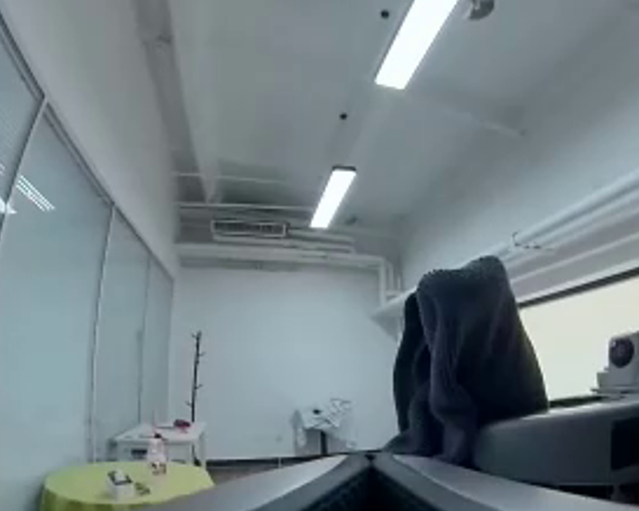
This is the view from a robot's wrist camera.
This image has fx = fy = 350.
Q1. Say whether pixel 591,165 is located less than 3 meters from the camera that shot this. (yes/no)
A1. Yes.

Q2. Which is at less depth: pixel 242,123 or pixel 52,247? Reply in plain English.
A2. pixel 52,247

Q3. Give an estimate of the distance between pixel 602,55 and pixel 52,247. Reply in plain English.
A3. They're about 3.53 meters apart.

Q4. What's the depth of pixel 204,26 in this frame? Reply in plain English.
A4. 2.21 meters, roughly.

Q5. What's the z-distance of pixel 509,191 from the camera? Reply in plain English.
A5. The depth is 2.73 meters.

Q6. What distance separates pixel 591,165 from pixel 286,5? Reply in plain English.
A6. ~2.30 meters

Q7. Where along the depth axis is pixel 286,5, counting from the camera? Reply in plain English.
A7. It's roughly 2.12 meters from the lens.

